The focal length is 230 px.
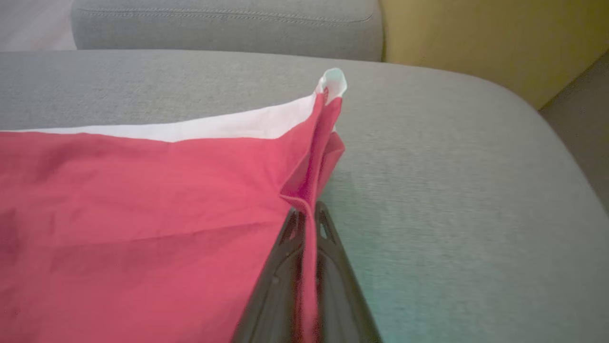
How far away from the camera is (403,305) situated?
5.17 inches

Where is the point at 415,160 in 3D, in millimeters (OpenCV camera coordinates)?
(86, -23, 182)

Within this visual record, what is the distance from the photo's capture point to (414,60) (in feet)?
1.266

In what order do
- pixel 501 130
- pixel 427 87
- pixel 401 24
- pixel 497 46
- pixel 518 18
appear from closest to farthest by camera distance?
pixel 501 130, pixel 427 87, pixel 518 18, pixel 497 46, pixel 401 24

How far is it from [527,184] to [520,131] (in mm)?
68

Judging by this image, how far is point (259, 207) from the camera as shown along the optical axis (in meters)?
0.147

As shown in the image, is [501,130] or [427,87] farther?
[427,87]

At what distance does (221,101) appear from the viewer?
0.200m

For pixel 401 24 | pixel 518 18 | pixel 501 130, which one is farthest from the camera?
pixel 401 24

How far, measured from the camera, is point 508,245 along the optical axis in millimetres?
155

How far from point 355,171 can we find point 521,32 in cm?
35.1

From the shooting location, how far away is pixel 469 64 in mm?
350

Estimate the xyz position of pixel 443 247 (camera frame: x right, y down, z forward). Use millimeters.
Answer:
(89, 37, 150)

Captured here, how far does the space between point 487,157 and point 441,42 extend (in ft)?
0.814

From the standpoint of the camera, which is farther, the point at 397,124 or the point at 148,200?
the point at 397,124

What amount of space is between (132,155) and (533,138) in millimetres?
351

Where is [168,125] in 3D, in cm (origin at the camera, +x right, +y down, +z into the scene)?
(-10.7, -5.1, 18.2)

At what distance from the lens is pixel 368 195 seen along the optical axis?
0.534ft

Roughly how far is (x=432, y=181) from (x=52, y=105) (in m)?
0.316

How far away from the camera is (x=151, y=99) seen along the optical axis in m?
0.196

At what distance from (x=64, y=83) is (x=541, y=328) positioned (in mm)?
414

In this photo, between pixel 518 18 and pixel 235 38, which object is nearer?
pixel 518 18

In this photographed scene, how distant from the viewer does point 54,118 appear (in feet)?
0.586
